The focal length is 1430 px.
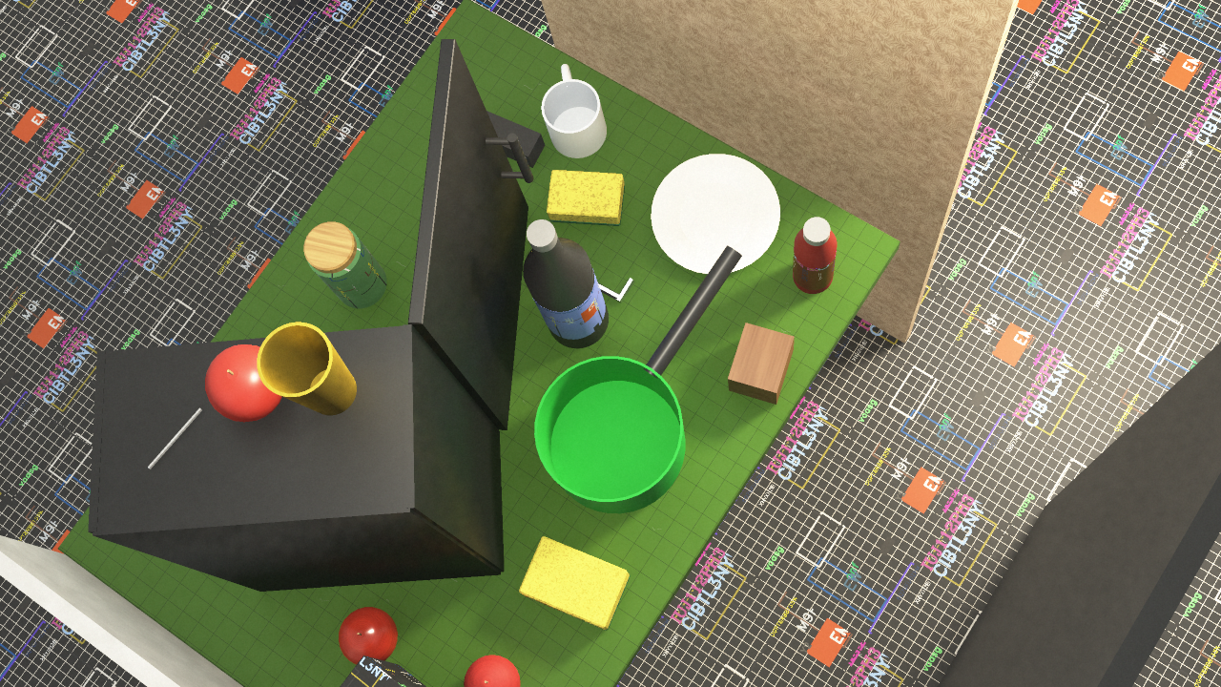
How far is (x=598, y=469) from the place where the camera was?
5.602 ft

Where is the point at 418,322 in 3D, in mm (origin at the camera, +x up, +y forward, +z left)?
(19, 1314, 177)

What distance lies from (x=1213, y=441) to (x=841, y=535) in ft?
4.395

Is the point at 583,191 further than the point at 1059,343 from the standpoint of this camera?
No

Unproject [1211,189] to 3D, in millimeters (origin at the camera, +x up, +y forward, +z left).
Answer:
(277, 2575, -1082)

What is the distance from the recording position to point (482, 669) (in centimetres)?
160.5

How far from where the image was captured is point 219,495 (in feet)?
4.225

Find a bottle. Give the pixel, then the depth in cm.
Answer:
(564, 287), 156.3 cm

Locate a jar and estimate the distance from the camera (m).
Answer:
(344, 264), 1.667 m

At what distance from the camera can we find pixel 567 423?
5.668 feet

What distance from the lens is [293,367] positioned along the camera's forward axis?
126.5 centimetres

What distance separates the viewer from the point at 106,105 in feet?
9.414

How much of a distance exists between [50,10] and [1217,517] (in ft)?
8.580

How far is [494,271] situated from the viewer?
1622mm

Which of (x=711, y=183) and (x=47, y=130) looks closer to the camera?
(x=711, y=183)

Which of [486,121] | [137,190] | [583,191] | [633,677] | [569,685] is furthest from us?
[137,190]

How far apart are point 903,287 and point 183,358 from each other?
131.3 centimetres

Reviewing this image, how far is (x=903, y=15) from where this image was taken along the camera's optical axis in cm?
155.7

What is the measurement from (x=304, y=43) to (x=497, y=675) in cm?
166.3
